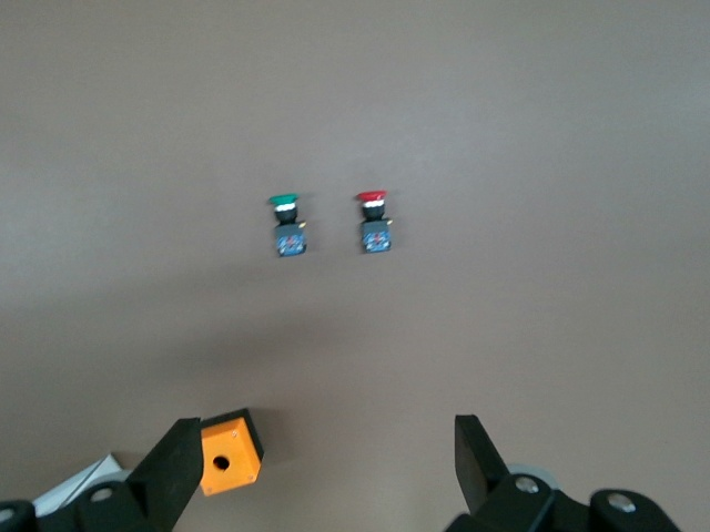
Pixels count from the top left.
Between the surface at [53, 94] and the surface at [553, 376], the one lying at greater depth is the surface at [553, 376].
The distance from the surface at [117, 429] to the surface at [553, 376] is 64.1 centimeters.
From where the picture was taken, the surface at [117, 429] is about 61.8 centimeters away.
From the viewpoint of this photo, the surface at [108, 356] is 60.1 centimeters away.
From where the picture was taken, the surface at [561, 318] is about 61.3 centimeters away.
